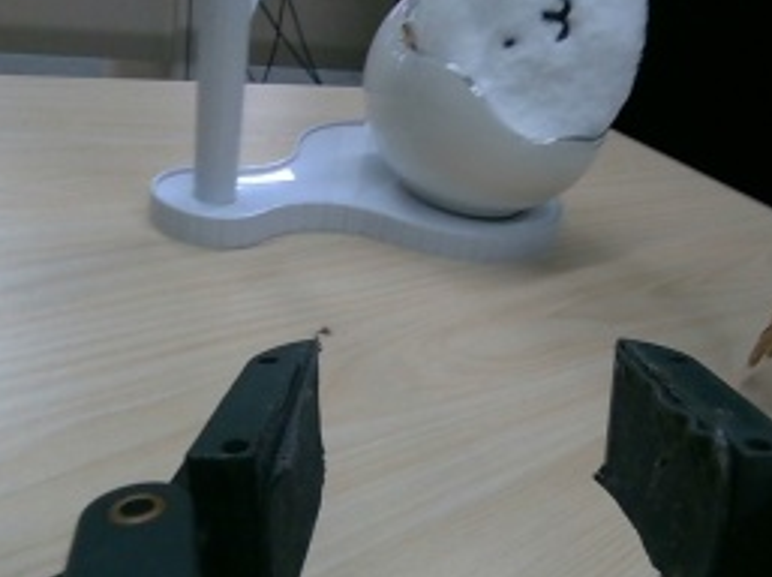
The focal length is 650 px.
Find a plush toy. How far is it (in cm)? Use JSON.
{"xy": [545, 37], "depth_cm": 33.0}
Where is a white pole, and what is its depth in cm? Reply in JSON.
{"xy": [217, 58], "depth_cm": 26.9}
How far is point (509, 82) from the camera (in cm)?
32.9
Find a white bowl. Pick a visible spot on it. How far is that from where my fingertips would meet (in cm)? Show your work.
Where the fingertips would meet: at (469, 386), depth ~ 11.4 cm
White bowl: at (488, 172), depth ~ 32.1 cm
Ahead = object depth - fingertip depth = 32.1 - 11.4 = 20.7 cm
Right of the fingertips ~ 2.7 cm
Down from the fingertips ~ -9.1 cm
Total distance = sqrt(ahead**2 + right**2 + down**2) = sqrt(20.7**2 + 2.7**2 + (-9.1)**2) = 22.8 cm
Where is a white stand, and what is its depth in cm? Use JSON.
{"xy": [328, 190], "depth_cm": 34.3}
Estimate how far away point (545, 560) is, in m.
0.196
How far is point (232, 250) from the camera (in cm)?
30.0
